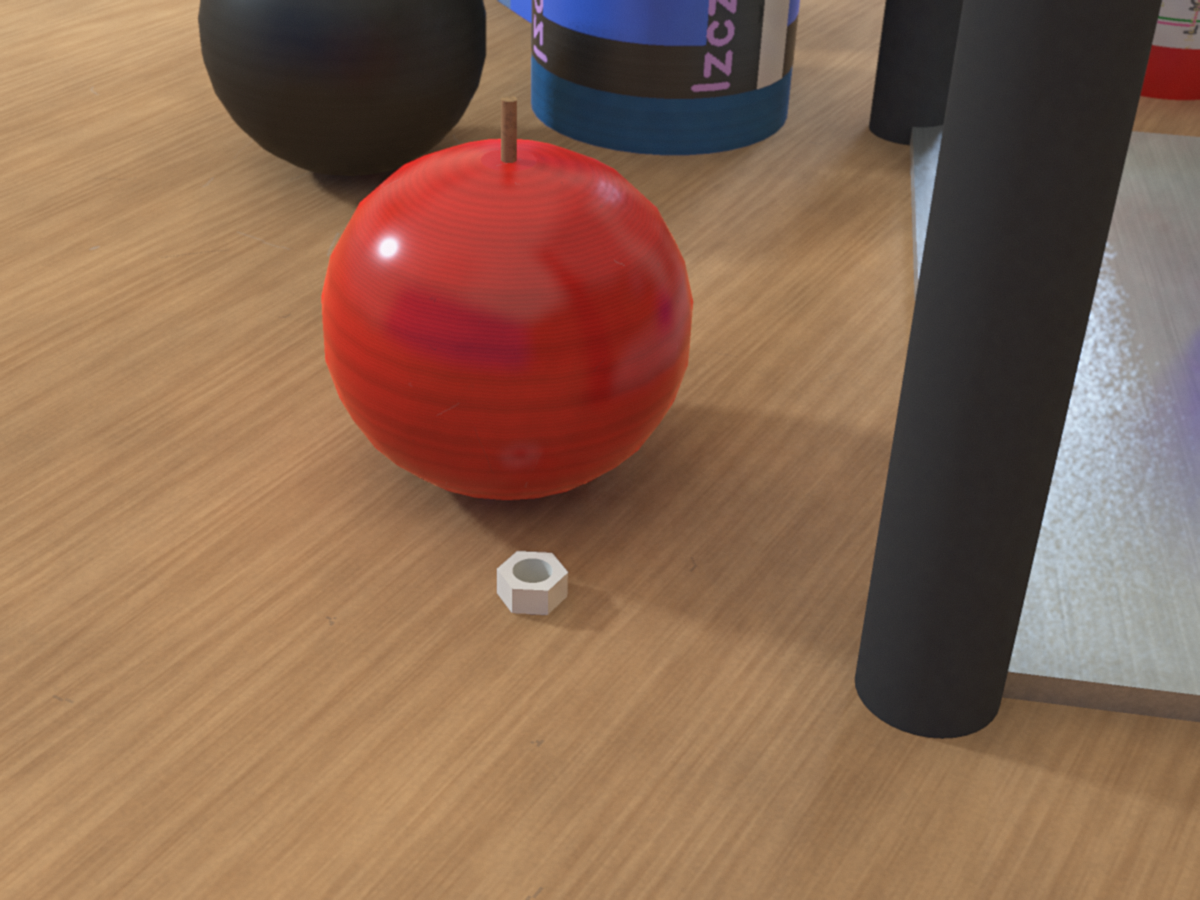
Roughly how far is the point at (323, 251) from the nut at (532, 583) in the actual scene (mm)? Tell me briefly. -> The distance is about 133 millimeters.
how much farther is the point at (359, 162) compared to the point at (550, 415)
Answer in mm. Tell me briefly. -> I'd say 122 millimeters.
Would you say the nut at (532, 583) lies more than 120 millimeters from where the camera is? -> yes
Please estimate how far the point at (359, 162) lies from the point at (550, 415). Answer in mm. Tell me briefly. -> It's about 144 millimeters.
